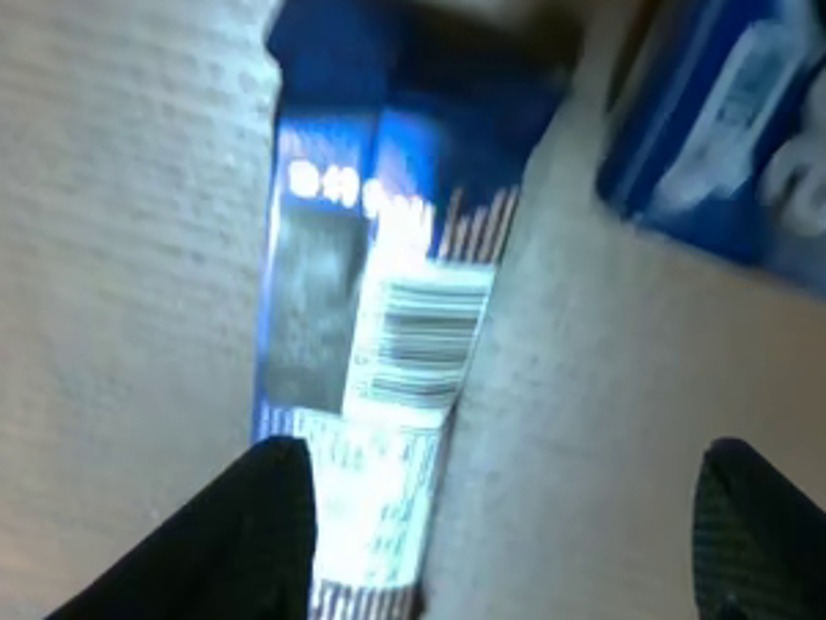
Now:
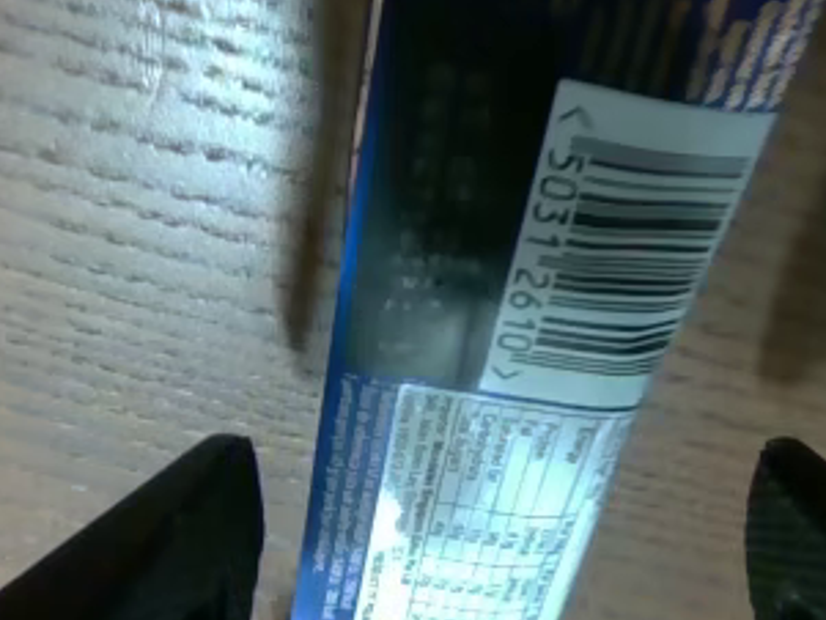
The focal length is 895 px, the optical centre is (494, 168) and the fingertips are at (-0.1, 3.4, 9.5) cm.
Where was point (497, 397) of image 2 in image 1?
[354, 419]
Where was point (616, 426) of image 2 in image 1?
[428, 440]
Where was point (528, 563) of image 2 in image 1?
[386, 528]
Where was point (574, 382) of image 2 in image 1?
[399, 411]
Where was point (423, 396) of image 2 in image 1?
[310, 416]
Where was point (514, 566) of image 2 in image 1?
[377, 529]
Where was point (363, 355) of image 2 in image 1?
[272, 392]
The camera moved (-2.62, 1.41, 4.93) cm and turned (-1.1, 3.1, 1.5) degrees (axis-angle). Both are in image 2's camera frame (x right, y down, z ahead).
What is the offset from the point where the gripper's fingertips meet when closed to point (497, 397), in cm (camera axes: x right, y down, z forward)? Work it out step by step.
Match in image 1: (354, 419)
Lens distortion: small
Without the rotation = (354, 419) rotated by (1.1, -3.1, -1.5) degrees = (311, 407)
Parallax in x = 311 − 497 = -186 px
Pixels from centre = 311 − 494 = -183 px
Depth = (focal length × move right − pixels from centre × move ahead) ÷ parallax = (895 × (-2.62) − (-183) × 4.93) ÷ (-186) = (-2344.9 − (-902.19)) ÷ (-186) = -1442.71 ÷ (-186) = 7.8 cm
Right of the camera = (x − centre x) × depth ÷ focal length = (497 − 494) × 7.8 ÷ 895 = 0.0 cm
Down from the camera = (y − centre y) × depth ÷ focal length = (397 − 168) × 7.8 ÷ 895 = 2.0 cm
From the fingertips = (right, down, depth) − fingertips = (0.0, 2.0, 7.8) − (-0.1, 3.4, 9.5) = (0.1, -1.4, -1.7) cm
Between the fingers? no
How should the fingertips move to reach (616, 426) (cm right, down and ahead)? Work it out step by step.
Match in image 1: (428, 440)
Lens distortion: small
Without the rotation = (428, 440) rotated by (1.1, -3.1, -1.5) degrees = (387, 425)
Parallax in x = 387 − 616 = -229 px
Pixels from centre = 387 − 494 = -107 px
Depth = (focal length × move right − pixels from centre × move ahead) ÷ parallax = (895 × (-2.62) − (-107) × 4.93) ÷ (-229) = (-2344.9 − (-527.51)) ÷ (-229) = -1817.39 ÷ (-229) = 7.9 cm
Right of the camera = (x − centre x) × depth ÷ focal length = (616 − 494) × 7.9 ÷ 895 = 1.1 cm
Down from the camera = (y − centre y) × depth ÷ focal length = (426 − 168) × 7.9 ÷ 895 = 2.3 cm
From the fingertips = (right, down, depth) − fingertips = (1.1, 2.3, 7.9) − (-0.1, 3.4, 9.5) = (1.2, -1.1, -1.6) cm
Between the fingers? maybe
